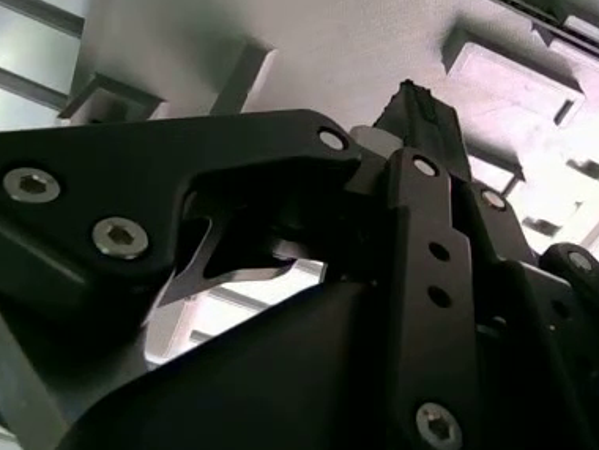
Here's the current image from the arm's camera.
[INFO] lens-to-surface at (574,206) distance (centimetres): 29.9
[INFO] depth excess of the surface at (175,41) over the surface at (92,367) (centimetres): 18.6
[INFO] the surface at (574,206) → the surface at (532,65) length (centimetres): 9.0
